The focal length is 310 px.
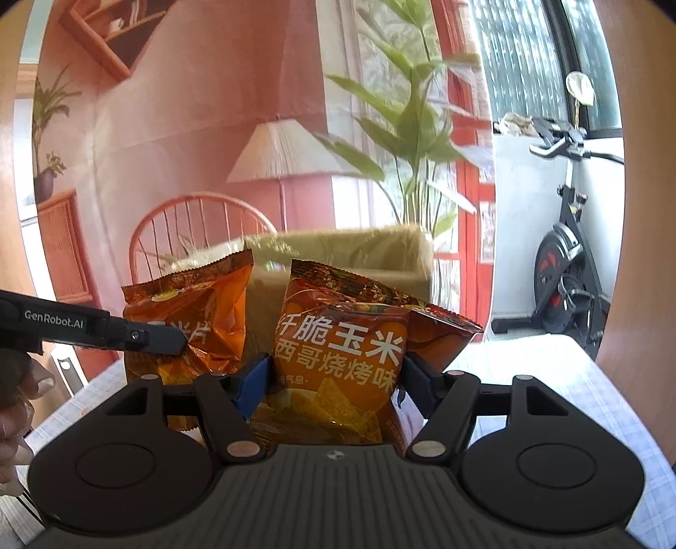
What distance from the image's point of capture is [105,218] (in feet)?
2.032

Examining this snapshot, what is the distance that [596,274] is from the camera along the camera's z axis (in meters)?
0.866

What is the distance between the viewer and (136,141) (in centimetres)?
57.2

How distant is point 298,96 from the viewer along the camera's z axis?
0.575m

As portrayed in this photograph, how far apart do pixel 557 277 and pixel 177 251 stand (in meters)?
1.385

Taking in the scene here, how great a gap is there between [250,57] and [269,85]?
85 mm

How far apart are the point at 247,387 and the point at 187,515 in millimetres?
60

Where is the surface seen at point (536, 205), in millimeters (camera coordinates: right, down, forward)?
(1059, -403, 1384)

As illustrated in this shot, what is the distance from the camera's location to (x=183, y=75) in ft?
1.756

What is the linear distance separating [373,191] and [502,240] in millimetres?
1162

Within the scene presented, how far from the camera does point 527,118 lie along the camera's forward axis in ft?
4.346

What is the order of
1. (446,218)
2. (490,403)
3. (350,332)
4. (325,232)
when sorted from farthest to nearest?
(446,218), (325,232), (350,332), (490,403)

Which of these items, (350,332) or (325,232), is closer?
(350,332)

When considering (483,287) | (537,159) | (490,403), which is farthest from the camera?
(537,159)

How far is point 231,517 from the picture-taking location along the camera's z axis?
0.037 metres

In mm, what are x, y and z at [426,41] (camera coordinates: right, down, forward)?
(207, -546, 543)

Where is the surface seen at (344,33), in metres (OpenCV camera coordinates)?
(0.019, -0.540, 0.533)

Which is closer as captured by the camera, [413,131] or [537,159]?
[413,131]

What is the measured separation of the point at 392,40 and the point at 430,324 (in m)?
0.692

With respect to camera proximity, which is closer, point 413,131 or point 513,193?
point 413,131

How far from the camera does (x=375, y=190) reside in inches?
25.74

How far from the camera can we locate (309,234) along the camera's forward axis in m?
0.487

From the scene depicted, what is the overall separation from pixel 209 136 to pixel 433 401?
679 mm
